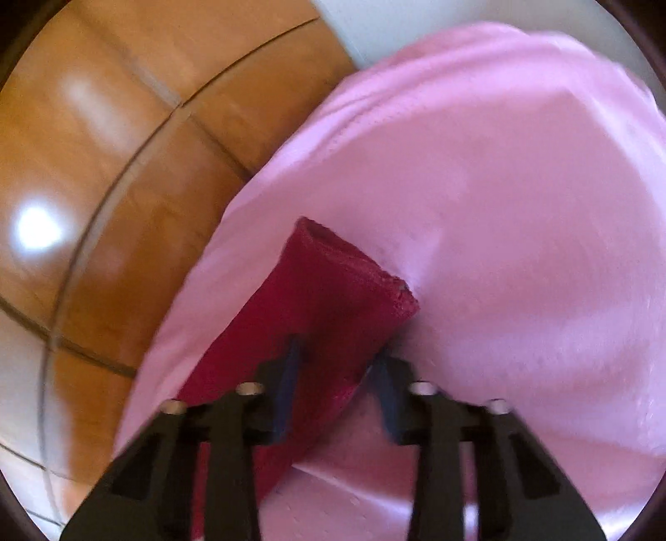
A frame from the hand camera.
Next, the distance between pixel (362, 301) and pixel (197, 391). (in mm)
135
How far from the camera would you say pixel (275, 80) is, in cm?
34.0
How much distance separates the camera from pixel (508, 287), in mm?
92
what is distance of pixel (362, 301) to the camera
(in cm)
11.0
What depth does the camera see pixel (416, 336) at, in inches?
4.2
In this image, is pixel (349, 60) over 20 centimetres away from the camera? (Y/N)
Y
